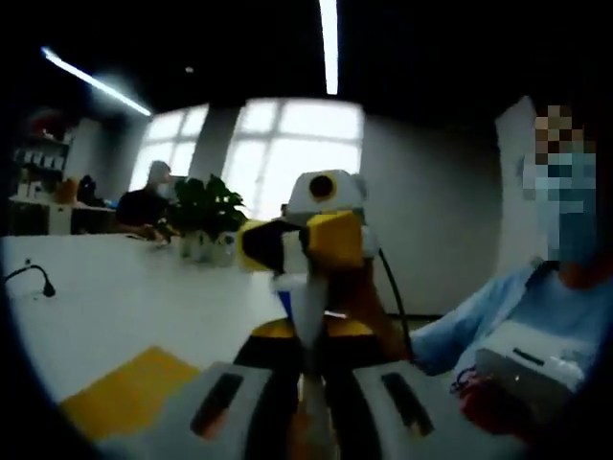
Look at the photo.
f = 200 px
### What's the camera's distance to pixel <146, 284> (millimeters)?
Pixel <146, 284> lies at roughly 367 mm from the camera.

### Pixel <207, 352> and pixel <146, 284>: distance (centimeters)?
distance from pixel <207, 352> to pixel <146, 284> is roughly 30 cm

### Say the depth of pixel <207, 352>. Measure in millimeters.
The range from the camera to pixel <207, 352> is 232 mm.

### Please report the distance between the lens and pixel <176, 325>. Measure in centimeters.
From where the picture was taken, pixel <176, 325> is about 27 cm away.

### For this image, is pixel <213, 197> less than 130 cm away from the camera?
Yes.

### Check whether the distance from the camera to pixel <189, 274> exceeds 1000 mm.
No.

